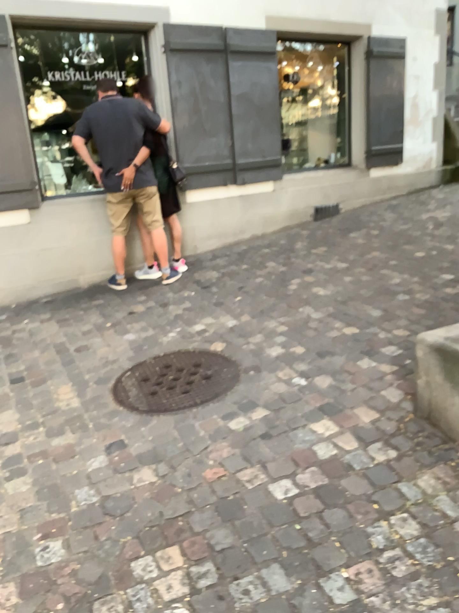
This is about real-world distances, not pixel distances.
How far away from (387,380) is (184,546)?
1.34m

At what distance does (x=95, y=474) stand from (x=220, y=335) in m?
1.40

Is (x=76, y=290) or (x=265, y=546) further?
(x=76, y=290)

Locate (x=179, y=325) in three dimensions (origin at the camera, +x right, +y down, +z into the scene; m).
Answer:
(-0.35, 0.14, 3.55)

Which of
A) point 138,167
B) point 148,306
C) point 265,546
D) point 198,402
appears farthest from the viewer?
point 138,167

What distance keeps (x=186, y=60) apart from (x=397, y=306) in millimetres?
3025

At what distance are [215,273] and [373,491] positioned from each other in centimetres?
289

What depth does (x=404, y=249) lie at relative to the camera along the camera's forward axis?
460cm

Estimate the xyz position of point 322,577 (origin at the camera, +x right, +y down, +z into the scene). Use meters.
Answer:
(0.28, 0.84, 1.58)

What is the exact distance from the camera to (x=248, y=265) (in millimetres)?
4625

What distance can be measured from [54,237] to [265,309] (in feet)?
6.60

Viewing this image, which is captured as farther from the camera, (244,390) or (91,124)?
(91,124)

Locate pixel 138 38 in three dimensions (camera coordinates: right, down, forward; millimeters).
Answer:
(-814, -2359, 4559)

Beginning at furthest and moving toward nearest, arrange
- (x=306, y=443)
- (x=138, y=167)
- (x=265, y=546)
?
(x=138, y=167)
(x=306, y=443)
(x=265, y=546)

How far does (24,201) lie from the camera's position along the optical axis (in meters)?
4.17

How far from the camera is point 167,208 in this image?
15.1 ft

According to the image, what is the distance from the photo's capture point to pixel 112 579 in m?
1.63

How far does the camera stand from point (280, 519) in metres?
1.80

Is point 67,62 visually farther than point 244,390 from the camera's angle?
Yes

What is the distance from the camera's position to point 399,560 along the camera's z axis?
5.33 ft

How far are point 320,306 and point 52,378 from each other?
5.93 ft

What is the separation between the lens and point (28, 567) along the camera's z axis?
5.56ft

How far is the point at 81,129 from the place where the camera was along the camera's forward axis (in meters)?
4.12
